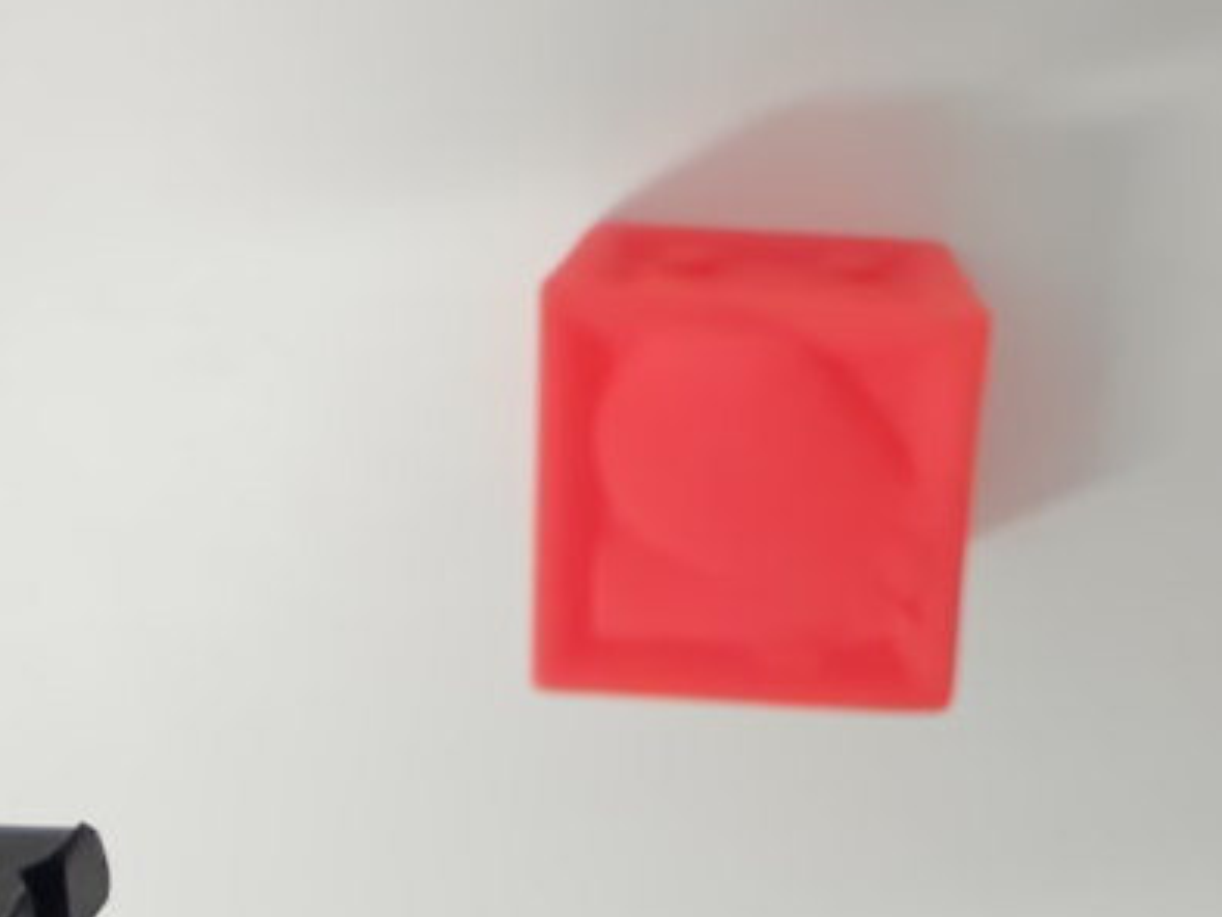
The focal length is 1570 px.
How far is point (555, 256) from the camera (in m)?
0.237
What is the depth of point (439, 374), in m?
0.242
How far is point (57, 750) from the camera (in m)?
0.260
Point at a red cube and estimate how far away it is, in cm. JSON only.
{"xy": [760, 396], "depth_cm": 19.1}
